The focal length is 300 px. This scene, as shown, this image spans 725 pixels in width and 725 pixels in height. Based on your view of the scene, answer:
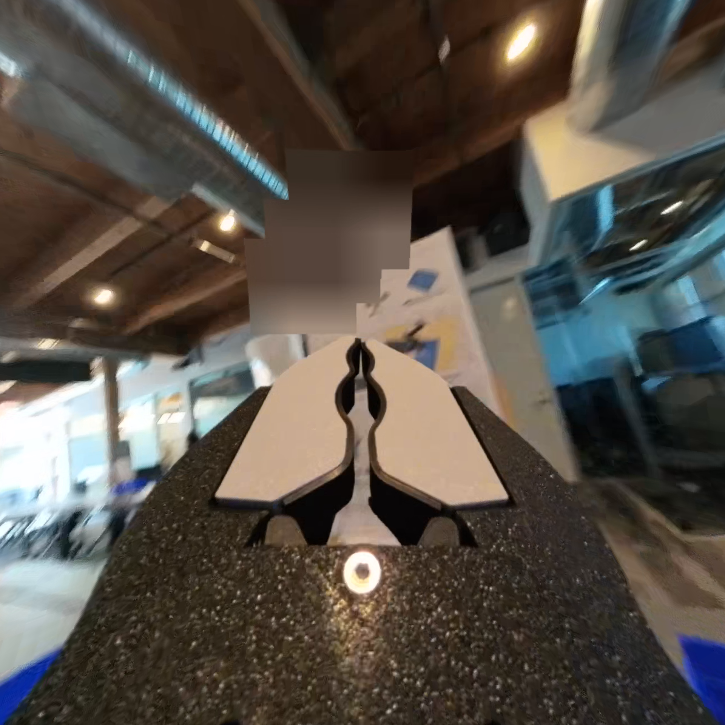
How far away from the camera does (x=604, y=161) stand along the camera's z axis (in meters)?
2.183

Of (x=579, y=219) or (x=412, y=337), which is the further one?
(x=579, y=219)

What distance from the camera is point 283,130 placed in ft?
6.597

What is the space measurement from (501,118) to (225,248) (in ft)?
9.792

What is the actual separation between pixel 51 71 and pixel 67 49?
0.384 ft

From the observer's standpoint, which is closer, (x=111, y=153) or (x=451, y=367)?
(x=451, y=367)

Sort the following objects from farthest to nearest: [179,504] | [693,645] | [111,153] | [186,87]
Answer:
1. [111,153]
2. [186,87]
3. [693,645]
4. [179,504]

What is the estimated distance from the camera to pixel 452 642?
0.041 meters

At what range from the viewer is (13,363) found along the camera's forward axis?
155.94 inches

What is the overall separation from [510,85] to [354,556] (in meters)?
3.503

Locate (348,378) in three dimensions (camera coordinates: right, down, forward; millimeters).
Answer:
(-4, 5, 98)

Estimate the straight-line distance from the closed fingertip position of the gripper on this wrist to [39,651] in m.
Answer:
0.972

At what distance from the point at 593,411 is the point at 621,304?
1.844 m

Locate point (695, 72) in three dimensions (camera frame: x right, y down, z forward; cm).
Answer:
(220.2, -192.0, 201.3)

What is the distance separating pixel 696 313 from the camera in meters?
4.105

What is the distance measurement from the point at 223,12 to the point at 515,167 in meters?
2.788

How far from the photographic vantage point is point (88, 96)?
1.281 metres

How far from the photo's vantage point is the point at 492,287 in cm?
375.9

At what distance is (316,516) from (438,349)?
15.53 inches

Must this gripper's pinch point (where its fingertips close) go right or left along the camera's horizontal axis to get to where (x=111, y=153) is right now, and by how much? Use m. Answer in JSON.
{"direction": "left", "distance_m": 1.269}

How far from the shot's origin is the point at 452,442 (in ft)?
0.249

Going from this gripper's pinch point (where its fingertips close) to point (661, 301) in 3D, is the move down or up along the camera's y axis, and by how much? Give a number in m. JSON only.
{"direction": "up", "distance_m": 0.889}

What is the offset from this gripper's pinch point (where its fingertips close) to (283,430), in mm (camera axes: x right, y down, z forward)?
(-20, 28, -63)

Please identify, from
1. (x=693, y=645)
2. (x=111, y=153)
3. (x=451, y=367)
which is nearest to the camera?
(x=693, y=645)

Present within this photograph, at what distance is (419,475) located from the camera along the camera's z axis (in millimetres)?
68

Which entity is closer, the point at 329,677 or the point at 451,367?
the point at 329,677

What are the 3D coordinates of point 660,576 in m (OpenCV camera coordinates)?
(1.571, 1.126, 1.605)
